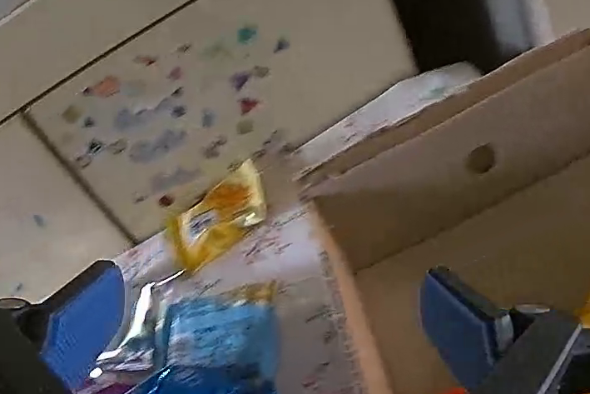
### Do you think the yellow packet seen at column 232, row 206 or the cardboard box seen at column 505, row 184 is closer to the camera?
The cardboard box.

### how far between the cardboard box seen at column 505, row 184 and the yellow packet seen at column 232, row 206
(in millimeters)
198 mm.

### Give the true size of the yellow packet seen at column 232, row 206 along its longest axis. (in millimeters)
79 mm.

